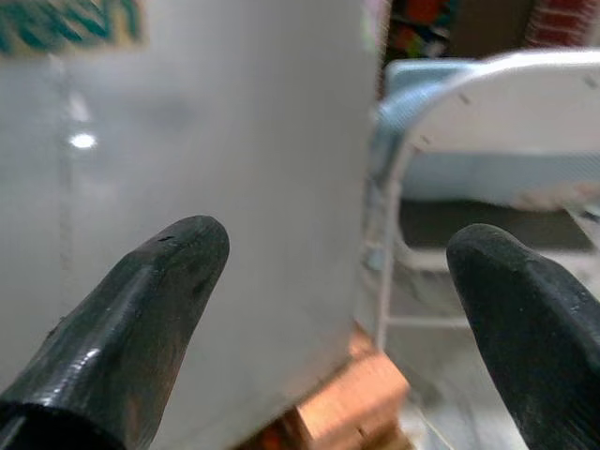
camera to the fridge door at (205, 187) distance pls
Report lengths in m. I'd estimate 0.35 m.
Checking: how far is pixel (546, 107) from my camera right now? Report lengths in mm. About 524 mm.
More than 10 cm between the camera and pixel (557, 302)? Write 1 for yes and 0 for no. 0
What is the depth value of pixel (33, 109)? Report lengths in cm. About 24 cm.
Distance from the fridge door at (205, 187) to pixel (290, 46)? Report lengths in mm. Around 143 mm.
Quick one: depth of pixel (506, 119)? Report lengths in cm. Roughly 55 cm.
